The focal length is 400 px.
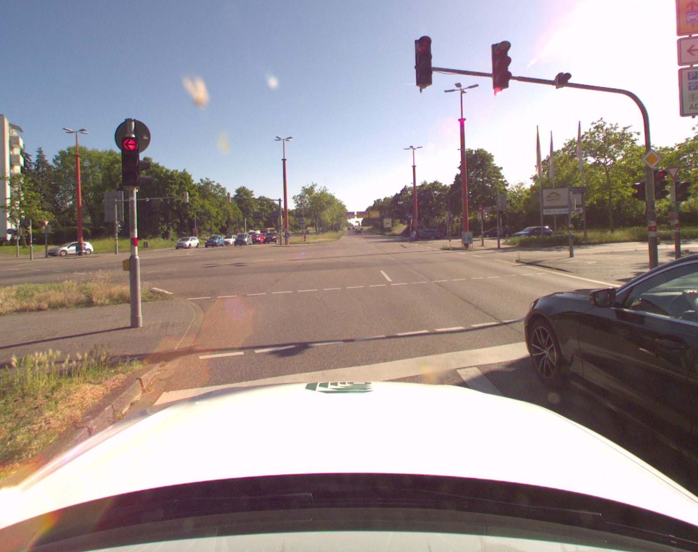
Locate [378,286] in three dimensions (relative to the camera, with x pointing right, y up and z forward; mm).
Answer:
(801, -244, 11390)

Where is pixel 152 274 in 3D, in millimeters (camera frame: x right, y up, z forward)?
(-7663, 63, 15480)

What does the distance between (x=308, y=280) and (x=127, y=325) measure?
21.6 ft

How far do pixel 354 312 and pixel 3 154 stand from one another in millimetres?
69217

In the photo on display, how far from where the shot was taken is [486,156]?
63.7 meters

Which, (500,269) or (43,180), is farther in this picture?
(43,180)

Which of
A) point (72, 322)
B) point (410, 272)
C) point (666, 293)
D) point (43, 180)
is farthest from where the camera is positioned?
point (43, 180)

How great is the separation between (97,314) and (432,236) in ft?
179

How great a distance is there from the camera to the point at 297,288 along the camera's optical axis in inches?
445

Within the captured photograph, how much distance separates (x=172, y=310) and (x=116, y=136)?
11.8 ft

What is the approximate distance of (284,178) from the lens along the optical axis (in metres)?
47.0

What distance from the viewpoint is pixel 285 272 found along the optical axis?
50.9 ft

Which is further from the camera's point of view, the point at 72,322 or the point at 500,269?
the point at 500,269

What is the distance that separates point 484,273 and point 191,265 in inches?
532

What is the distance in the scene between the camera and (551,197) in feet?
113

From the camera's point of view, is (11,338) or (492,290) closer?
(11,338)

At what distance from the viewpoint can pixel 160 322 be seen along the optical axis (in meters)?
7.07

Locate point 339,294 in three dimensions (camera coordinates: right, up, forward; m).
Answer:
(-0.26, -0.42, 10.09)

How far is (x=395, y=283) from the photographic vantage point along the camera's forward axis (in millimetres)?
11993

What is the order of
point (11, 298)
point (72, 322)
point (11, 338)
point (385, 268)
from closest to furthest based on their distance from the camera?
point (11, 338)
point (72, 322)
point (11, 298)
point (385, 268)

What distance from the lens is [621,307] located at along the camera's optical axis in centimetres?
313

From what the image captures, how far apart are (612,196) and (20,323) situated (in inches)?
1712

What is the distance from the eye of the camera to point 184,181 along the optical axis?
208ft
